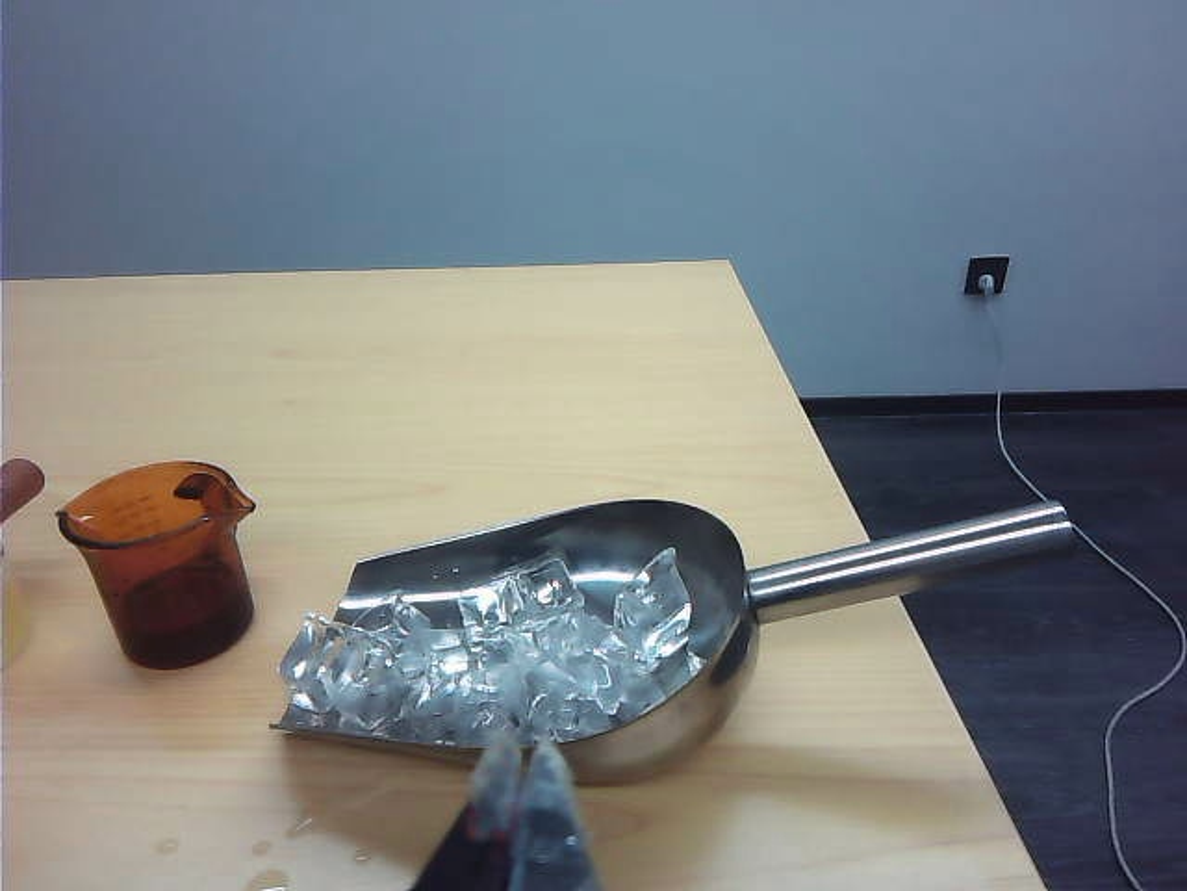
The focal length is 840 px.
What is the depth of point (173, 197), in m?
1.687
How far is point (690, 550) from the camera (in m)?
0.315
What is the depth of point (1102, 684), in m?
1.339
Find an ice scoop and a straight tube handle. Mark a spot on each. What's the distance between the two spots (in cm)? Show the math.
Ice scoop: pixel (612, 632), depth: about 30.2 cm
Straight tube handle: pixel (909, 557), depth: about 27.2 cm
Gap in the image plane: about 10.0 cm
Depth gap = 30.2 - 27.2 = 3.0 cm
Total distance = sqrt(gap in the image plane^2 + depth gap^2) = sqrt(10.0^2 + 3.0^2) = 10.4 cm
